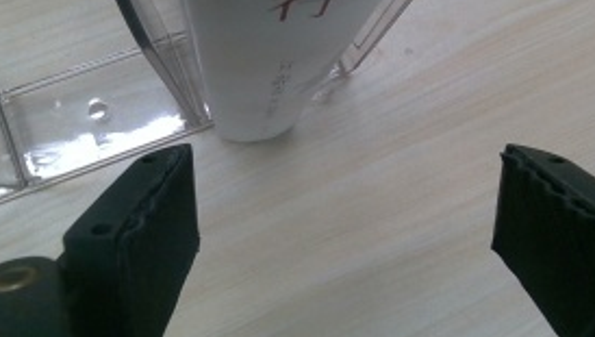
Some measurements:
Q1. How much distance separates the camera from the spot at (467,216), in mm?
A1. around 232 mm

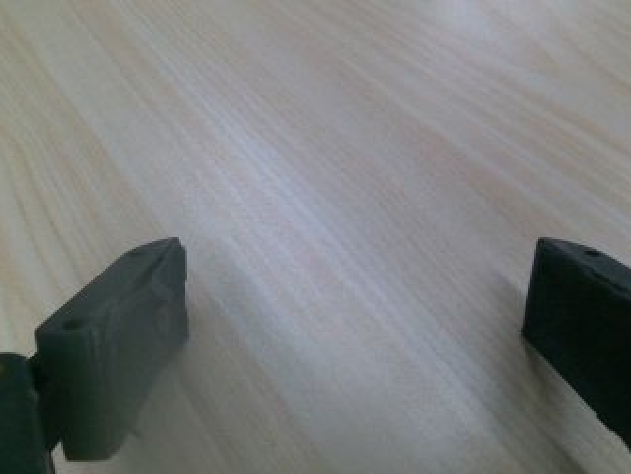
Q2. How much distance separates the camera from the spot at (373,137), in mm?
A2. around 134 mm

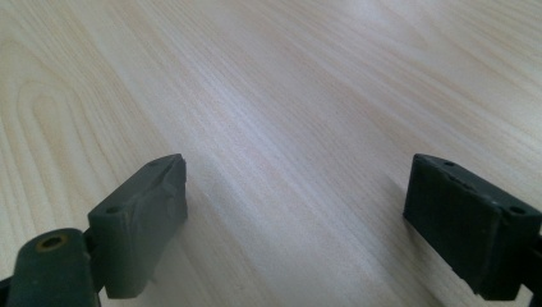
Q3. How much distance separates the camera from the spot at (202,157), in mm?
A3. around 116 mm

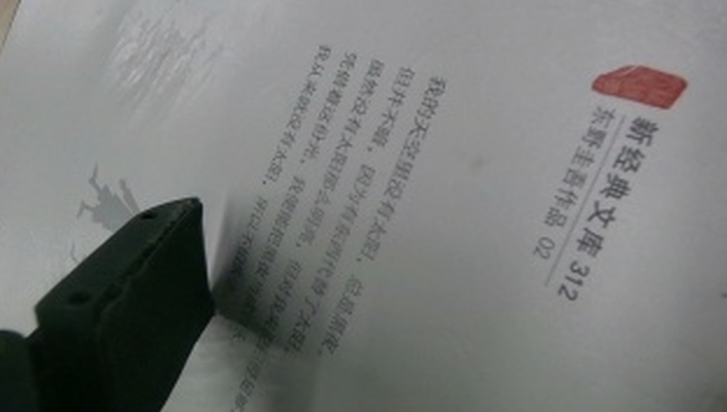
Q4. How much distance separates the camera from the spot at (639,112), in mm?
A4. around 67 mm

